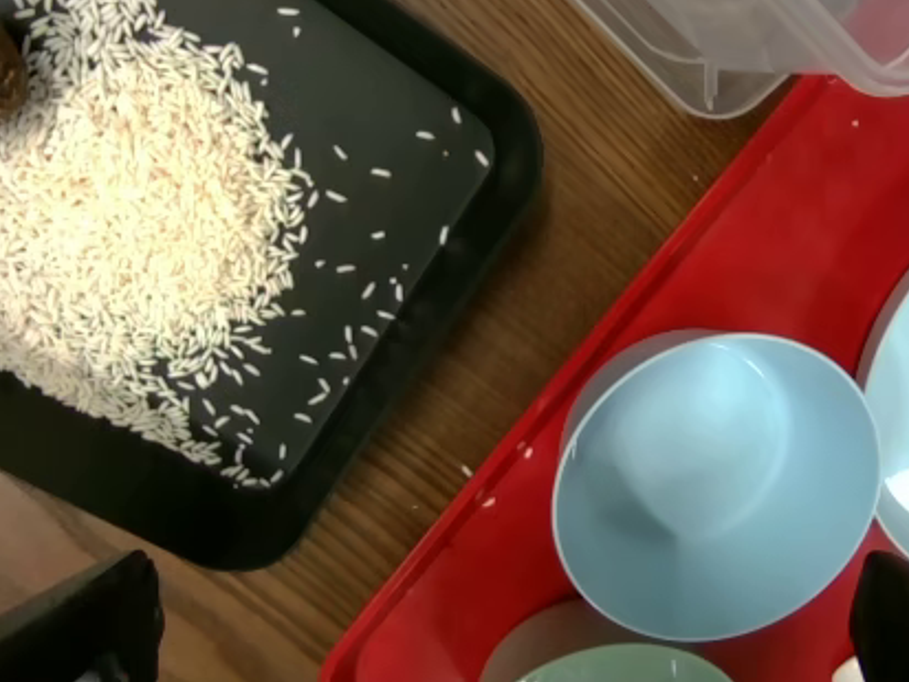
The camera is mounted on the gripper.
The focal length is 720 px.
Moving straight along its axis, the tool tip reaches the level of the black tray at (370,78) after 0.18 metres.
The Euclidean distance from the gripper fingertips to the light-blue bowl at (718,478) is 0.22 metres.
The alignment correction needed for the black tray at (370,78) in the gripper frame is 0.05 metres left and 0.05 metres up.
